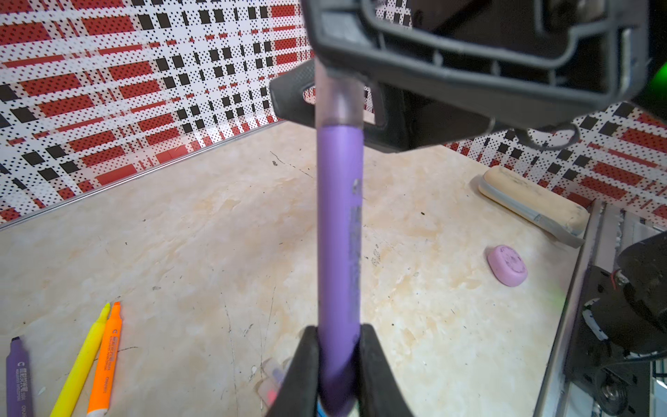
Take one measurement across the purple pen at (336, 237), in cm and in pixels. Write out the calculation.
Real span ≈ 1.3 cm
Opposite edges: (317, 237), (360, 237)
Span in pixels = 360 - 317 = 43 px
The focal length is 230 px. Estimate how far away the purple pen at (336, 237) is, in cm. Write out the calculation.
Distance = focal length * real span / span in pixels = 230 * 1.3 / 43 = 7.0 cm
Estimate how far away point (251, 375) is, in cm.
26.4
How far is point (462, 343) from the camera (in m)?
0.295
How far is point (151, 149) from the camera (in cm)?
54.1
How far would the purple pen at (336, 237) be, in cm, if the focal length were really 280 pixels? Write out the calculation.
Distance = focal length * real span / span in pixels = 280 * 1.3 / 43 = 8.5 cm
